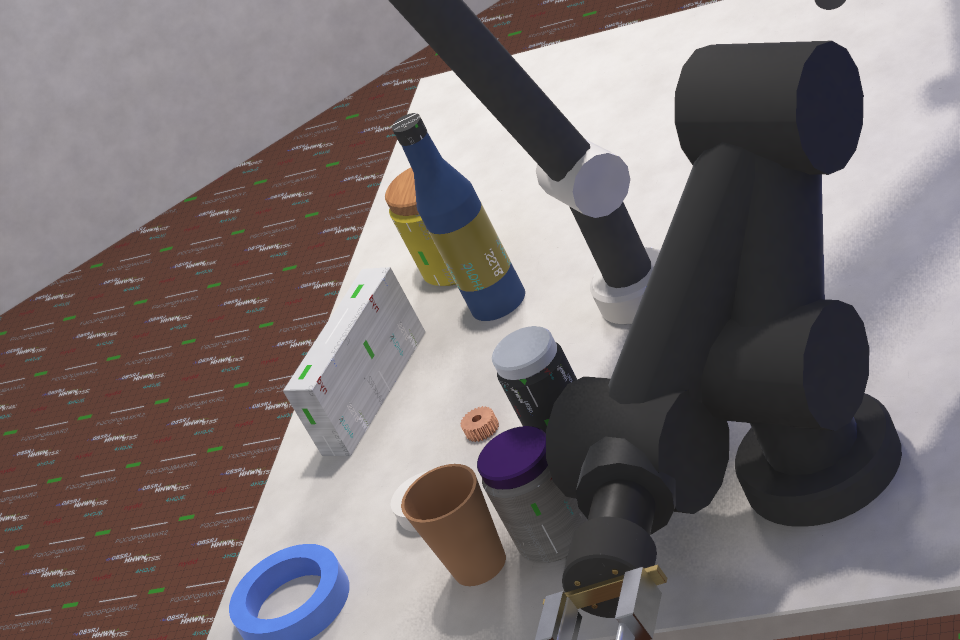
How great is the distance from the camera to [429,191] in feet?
7.204

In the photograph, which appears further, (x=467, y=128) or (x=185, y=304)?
(x=185, y=304)

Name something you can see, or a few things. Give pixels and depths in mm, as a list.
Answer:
- gear [479, 424]: 2121 mm
- cup [455, 523]: 1913 mm

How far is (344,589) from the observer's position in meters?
2.023

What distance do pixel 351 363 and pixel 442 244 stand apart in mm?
150

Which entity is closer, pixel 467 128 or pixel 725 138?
pixel 725 138

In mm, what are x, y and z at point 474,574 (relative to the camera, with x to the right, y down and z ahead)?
(-5, 222, 1955)

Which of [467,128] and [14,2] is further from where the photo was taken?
[14,2]

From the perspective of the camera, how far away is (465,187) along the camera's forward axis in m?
2.207

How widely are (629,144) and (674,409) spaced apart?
2.249 feet

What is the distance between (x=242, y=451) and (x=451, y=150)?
136.5 centimetres

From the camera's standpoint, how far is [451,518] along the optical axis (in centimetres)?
190.8

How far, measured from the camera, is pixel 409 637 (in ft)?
6.390

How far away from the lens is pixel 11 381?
14.223 ft

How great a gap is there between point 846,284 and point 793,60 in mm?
394

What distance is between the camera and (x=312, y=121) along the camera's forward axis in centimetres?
466.9

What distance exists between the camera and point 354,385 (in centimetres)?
220.1

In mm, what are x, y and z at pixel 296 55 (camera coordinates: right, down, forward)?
(-377, -543, 4609)
